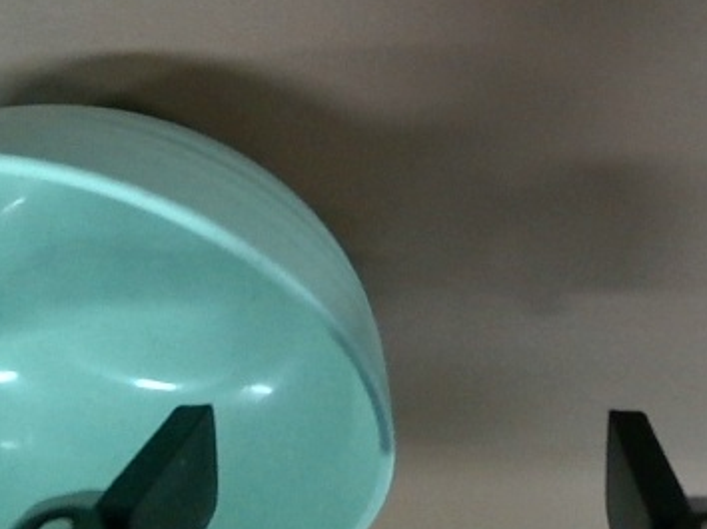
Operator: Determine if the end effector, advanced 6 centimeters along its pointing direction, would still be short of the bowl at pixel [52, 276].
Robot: No
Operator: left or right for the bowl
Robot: left
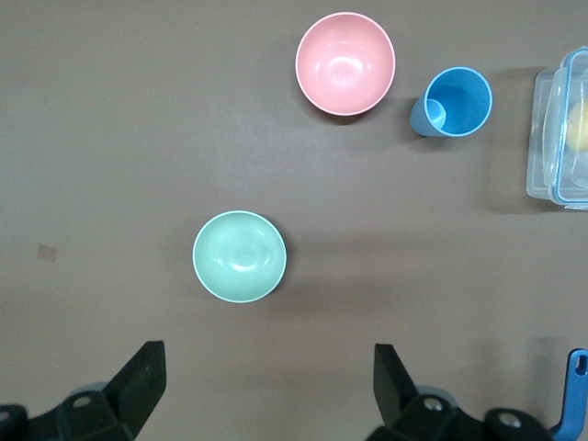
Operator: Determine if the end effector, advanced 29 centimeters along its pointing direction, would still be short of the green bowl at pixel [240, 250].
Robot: Yes
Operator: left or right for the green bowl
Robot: left
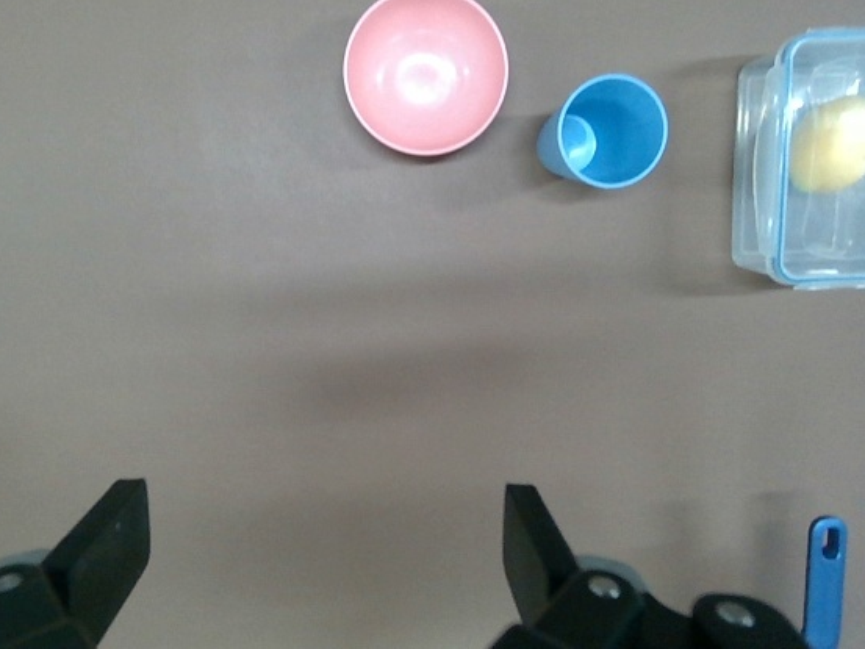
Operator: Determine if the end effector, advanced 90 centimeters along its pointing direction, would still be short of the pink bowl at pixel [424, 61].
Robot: No
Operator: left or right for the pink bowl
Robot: right
